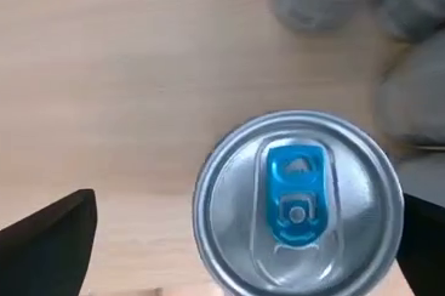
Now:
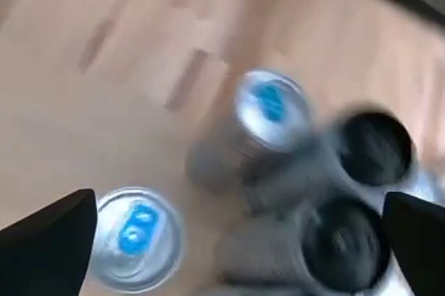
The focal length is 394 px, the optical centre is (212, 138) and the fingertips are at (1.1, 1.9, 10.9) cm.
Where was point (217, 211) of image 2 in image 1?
[349, 55]
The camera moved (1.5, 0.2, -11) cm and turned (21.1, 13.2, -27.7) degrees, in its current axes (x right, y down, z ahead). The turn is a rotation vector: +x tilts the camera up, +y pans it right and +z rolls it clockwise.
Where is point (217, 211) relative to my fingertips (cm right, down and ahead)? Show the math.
Same point in image 1: (349, 55)
Lens distortion: small
With the camera's turn undone = (349, 55) rotated by (-21.1, -13.2, 27.7) degrees = (244, 247)
Shift in y = 247 − 211 = 36 px
Pixels from centre = 247 − 138 = 109 px
Depth = (focal length × move down − pixels from centre × move ahead) ÷ shift = (394 × 0.2 − 109 × (-11)) ÷ 36 = (78.8 − (-1199)) ÷ 36 = 1277.8 ÷ 36 = 35.5 cm
Right of the camera = (x − centre x) × depth ÷ focal length = (217 − 212) × 35.5 ÷ 394 = 0.5 cm
Down from the camera = (y − centre y) × depth ÷ focal length = (211 − 138) × 35.5 ÷ 394 = 6.6 cm
Offset = (right, down, depth) − fingertips = (0.5, 6.6, 35.5) − (1.1, 1.9, 10.9) = (-0.6, 4.7, 24.6) cm
Between the fingers? no
